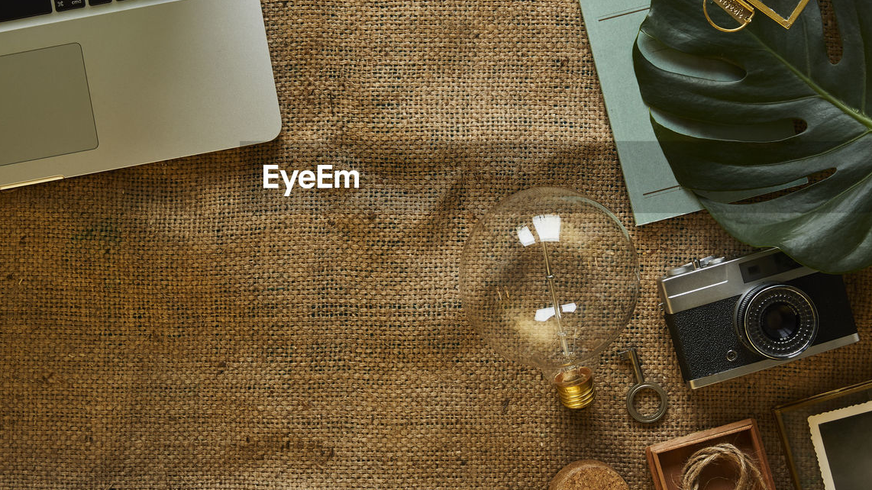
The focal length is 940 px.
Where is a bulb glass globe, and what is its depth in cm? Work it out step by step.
Pixel: (550, 283)
Endpoints: (527, 191), (580, 407)
Size in pixels = sqrt((580 - 527)^2 + (407 - 191)^2) = 222 px
Physical size: about 14.8 cm
Depth = focal length * physical size / size in pixels = 940 * 14.8 / 222 = 62.7 cm
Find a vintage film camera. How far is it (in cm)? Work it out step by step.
Pixel: (751, 316)
Endpoints: (665, 321), (849, 307)
Size in pixels = sqrt((849 - 665)^2 + (321 - 307)^2) = 185 px
Physical size: about 13.0 cm
Depth = focal length * physical size / size in pixels = 940 * 13.0 / 185 = 66.1 cm
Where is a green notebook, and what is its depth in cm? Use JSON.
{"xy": [633, 111], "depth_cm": 68.5}
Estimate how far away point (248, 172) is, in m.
0.685
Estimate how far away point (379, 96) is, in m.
0.686
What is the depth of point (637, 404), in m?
0.684
